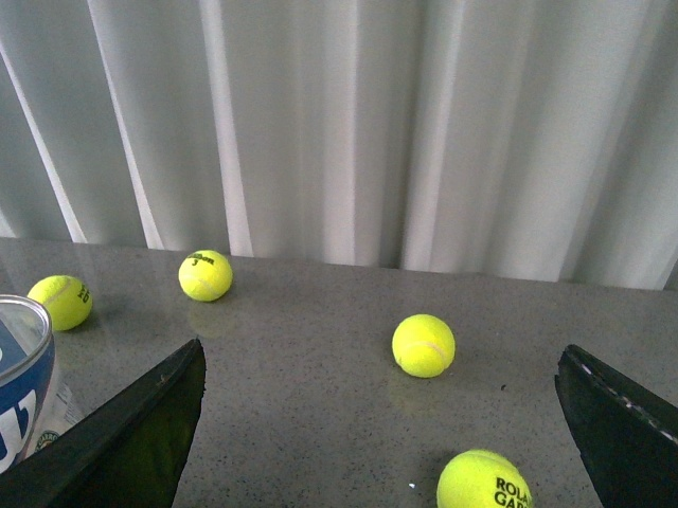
Find the real distance, not the image one, between pixel x=180, y=86 and pixel x=500, y=65. Measure in metres. Number only. -> 0.43
Quick one: depth of the can, in metres? Number only. -> 0.21
